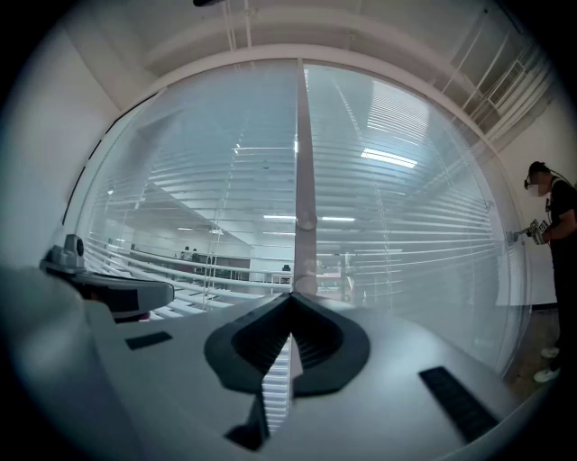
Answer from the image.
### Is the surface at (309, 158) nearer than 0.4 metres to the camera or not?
Yes

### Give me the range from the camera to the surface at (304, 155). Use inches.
Approximately 9.8 inches

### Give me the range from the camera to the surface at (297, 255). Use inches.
Approximately 7.4 inches

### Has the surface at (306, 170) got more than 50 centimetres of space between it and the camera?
No

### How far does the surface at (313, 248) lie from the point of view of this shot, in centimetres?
Approximately 19.1 centimetres

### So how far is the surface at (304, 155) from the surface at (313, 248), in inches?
Approximately 7.2 inches

